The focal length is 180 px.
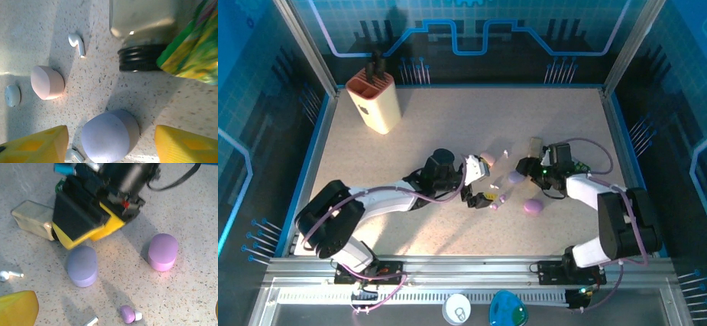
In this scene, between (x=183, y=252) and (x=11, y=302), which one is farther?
(x=183, y=252)

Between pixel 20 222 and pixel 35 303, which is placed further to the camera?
pixel 20 222

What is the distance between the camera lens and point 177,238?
0.983ft

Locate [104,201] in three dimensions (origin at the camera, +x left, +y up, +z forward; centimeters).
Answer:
(0.5, 5.0, 20.8)

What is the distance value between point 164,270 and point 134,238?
0.263 feet

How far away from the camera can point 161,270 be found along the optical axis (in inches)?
10.13

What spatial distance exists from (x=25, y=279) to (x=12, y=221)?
149mm

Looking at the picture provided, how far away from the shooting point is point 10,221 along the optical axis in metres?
0.367

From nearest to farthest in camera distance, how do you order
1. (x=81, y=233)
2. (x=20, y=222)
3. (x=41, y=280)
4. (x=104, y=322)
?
(x=81, y=233), (x=104, y=322), (x=41, y=280), (x=20, y=222)

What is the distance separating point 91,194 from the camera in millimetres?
190

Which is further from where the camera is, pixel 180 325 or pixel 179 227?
pixel 179 227

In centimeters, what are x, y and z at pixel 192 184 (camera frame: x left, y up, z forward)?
(-19.5, 13.9, 40.0)

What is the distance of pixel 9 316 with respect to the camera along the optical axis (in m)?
0.076

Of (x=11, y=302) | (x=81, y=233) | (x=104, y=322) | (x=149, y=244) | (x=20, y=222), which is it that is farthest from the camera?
(x=20, y=222)

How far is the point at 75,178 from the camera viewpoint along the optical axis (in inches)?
7.79

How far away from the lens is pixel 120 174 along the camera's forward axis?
0.637 ft

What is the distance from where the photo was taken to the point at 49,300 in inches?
9.88

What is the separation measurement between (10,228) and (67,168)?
0.626ft

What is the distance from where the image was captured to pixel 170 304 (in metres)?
0.230

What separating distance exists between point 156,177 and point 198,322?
0.608 ft

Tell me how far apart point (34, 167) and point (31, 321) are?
524mm

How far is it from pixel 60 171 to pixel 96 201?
84mm

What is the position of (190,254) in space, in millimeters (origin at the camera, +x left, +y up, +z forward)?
(-129, -15, 276)
